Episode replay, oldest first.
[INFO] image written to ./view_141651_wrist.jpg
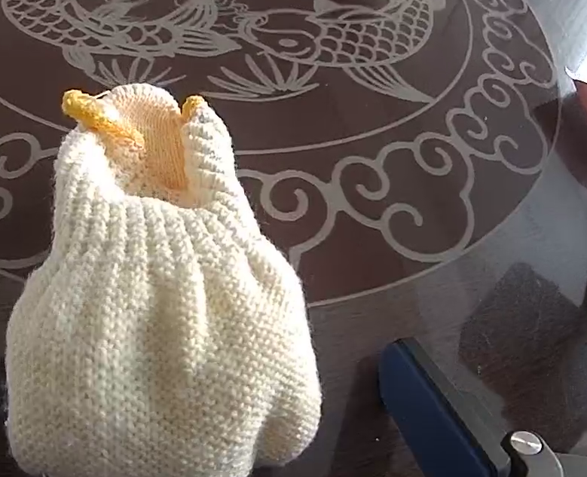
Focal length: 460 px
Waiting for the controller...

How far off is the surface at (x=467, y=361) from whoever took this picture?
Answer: 12.8 centimetres
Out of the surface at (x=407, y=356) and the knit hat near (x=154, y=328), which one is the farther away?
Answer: the surface at (x=407, y=356)
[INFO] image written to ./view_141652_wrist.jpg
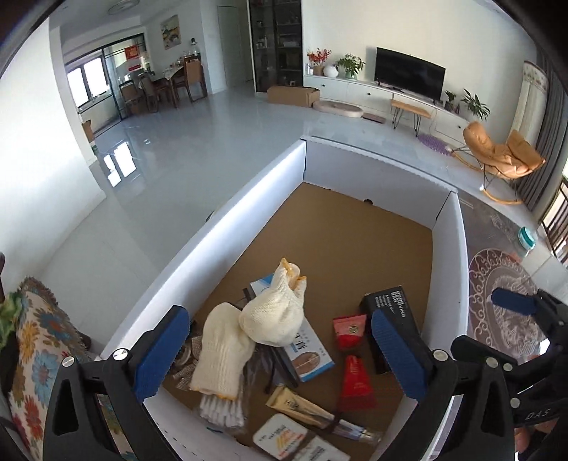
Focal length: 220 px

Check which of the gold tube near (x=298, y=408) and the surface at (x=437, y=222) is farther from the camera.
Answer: the surface at (x=437, y=222)
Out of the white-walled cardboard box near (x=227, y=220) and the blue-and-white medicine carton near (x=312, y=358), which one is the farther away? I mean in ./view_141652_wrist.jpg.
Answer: the white-walled cardboard box
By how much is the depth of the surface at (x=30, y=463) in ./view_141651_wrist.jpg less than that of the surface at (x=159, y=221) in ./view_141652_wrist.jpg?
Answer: 121.7 centimetres
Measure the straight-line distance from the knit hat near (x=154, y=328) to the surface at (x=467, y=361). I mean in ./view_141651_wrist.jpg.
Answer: 9.4 centimetres
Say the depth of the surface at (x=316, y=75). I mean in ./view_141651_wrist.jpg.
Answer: 16.1 centimetres
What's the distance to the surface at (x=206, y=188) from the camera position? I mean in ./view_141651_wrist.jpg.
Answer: 9.5 centimetres
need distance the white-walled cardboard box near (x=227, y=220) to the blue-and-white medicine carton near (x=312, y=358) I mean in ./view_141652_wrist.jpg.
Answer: 22.2 centimetres
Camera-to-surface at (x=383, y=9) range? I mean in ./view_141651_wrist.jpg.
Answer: 18.9 centimetres
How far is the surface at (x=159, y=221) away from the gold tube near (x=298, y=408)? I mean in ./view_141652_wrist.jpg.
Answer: 139.2 centimetres
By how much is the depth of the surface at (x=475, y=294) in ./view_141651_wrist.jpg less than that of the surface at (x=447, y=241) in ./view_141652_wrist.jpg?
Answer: 16.5 centimetres
